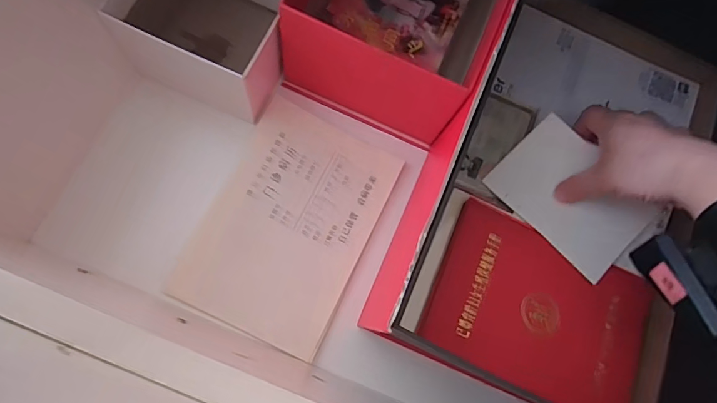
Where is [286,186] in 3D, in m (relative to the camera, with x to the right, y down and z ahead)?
(-0.062, -0.013, 0.374)

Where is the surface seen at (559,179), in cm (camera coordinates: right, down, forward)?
(17.3, -1.9, 37.2)

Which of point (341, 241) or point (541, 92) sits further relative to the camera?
point (541, 92)

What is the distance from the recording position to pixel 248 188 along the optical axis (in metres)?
0.370

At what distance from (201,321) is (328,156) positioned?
0.170 metres

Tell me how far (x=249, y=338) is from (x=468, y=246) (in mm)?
190

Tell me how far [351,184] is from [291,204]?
54mm

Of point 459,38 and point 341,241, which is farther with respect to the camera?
point 459,38

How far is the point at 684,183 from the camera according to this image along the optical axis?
0.269 metres

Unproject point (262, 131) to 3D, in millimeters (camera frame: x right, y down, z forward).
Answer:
(-84, -62, 380)

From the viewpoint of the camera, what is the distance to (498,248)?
0.355 meters

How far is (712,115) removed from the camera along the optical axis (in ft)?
1.278

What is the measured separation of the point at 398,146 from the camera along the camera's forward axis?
1.273 feet

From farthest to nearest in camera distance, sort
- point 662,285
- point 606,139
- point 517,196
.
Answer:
1. point 517,196
2. point 606,139
3. point 662,285

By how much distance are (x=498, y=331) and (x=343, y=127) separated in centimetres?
21.4

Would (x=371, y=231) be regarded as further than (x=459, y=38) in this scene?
No

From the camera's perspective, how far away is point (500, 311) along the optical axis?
343 millimetres

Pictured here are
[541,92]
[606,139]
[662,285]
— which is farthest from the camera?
[541,92]

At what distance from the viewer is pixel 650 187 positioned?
0.958 ft

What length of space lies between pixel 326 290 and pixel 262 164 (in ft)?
0.399

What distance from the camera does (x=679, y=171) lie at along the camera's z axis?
275mm

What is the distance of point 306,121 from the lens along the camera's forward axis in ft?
1.268

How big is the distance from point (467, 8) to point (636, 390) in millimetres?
364
